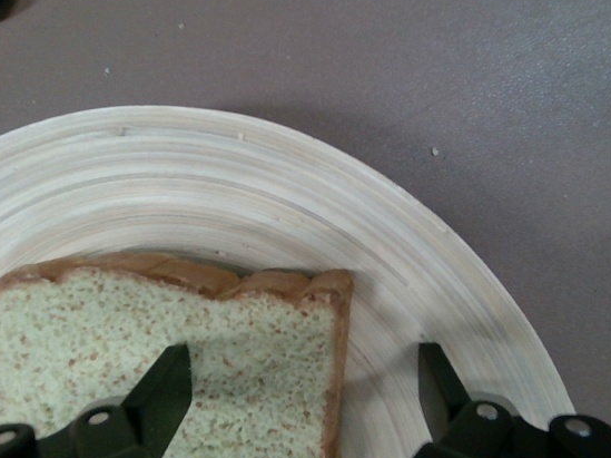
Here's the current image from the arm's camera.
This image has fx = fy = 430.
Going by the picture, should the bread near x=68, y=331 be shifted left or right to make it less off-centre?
Right
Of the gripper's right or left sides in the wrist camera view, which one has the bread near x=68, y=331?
Left
